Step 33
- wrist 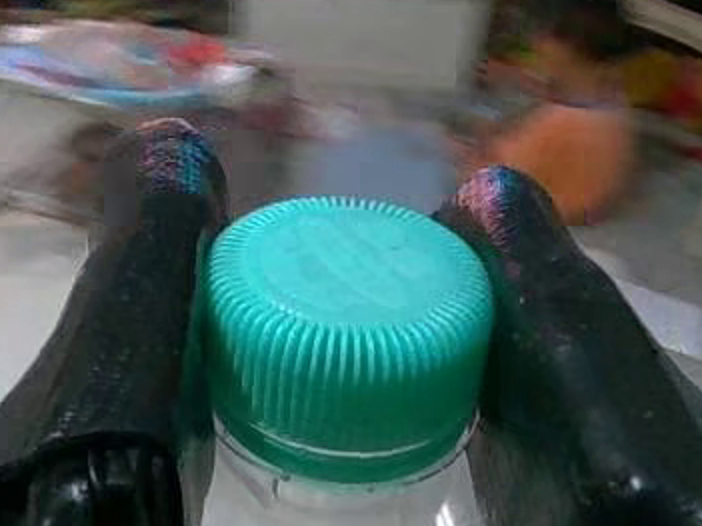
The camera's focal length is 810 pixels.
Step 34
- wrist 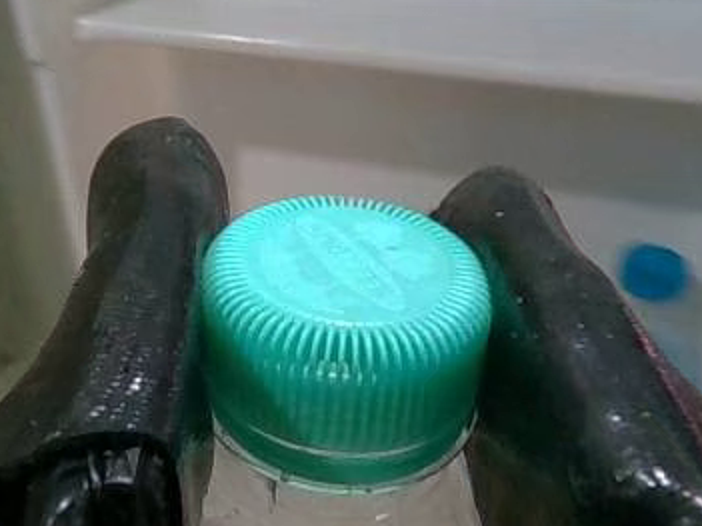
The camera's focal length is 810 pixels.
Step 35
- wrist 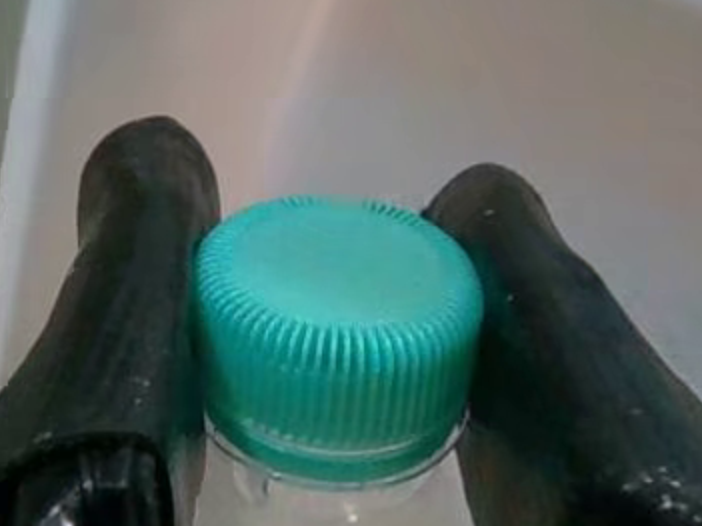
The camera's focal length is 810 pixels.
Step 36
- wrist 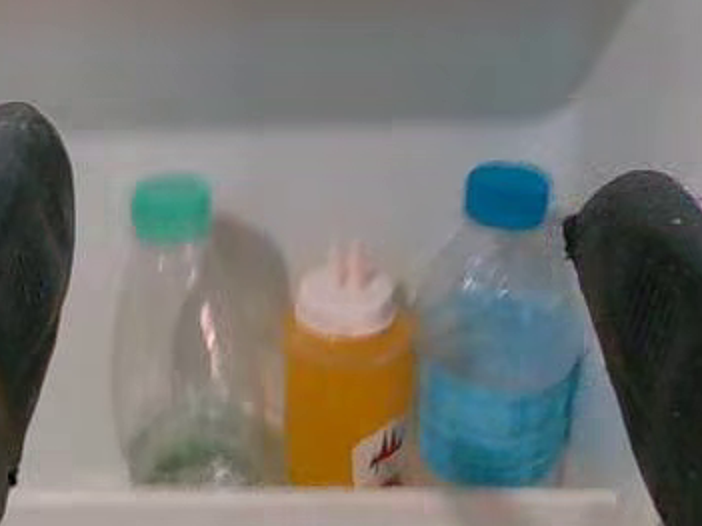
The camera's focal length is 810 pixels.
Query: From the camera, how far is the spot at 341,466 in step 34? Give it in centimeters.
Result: 7.5 centimeters
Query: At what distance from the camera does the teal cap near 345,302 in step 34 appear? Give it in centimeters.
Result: 7.3 centimeters
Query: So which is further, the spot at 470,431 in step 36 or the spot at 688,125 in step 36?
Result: The spot at 470,431 in step 36
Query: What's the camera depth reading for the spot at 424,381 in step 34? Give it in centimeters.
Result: 7.2 centimeters
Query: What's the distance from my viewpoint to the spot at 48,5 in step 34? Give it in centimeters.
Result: 34.6 centimeters
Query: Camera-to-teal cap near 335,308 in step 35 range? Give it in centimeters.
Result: 7.4 centimeters
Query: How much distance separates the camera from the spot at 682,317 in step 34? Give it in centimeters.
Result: 38.6 centimeters
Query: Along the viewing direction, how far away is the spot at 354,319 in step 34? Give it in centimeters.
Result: 7.2 centimeters
